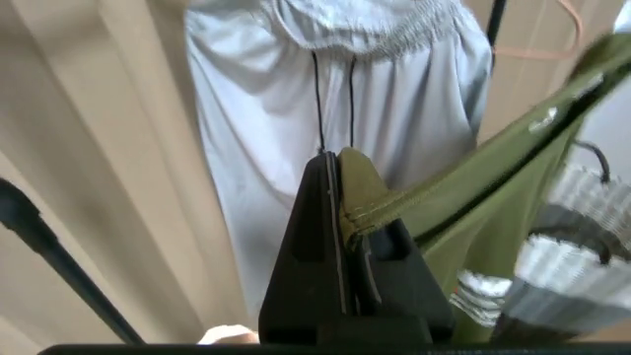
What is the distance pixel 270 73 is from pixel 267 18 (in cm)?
8.0

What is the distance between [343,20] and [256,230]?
0.473 m

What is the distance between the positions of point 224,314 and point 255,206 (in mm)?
501

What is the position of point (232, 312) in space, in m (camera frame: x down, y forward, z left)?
(0.403, 0.951, 0.242)

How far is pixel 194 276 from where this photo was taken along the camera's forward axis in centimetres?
85.0

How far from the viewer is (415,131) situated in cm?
43.0

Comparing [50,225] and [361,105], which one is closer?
[361,105]

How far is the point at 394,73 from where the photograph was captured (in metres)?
0.393

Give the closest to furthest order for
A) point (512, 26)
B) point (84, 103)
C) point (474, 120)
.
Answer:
point (474, 120) → point (84, 103) → point (512, 26)

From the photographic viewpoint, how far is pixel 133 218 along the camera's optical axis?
686mm

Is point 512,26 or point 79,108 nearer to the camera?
point 79,108

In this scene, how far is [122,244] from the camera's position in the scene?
679mm

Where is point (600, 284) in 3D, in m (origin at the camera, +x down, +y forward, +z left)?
(0.229, 0.677, -0.604)

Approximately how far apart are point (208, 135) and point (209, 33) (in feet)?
0.557

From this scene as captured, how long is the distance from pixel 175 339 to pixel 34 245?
24.93 inches

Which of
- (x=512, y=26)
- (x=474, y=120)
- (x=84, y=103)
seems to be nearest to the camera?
(x=474, y=120)

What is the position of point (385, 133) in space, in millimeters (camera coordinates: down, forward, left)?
(-59, 446, -99)

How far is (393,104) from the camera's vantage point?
414 millimetres

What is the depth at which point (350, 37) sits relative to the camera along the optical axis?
0.379 metres

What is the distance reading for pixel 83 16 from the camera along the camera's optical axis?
462 mm

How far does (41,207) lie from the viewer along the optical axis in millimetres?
518

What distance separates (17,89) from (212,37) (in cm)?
29.2

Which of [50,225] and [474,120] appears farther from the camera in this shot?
[50,225]
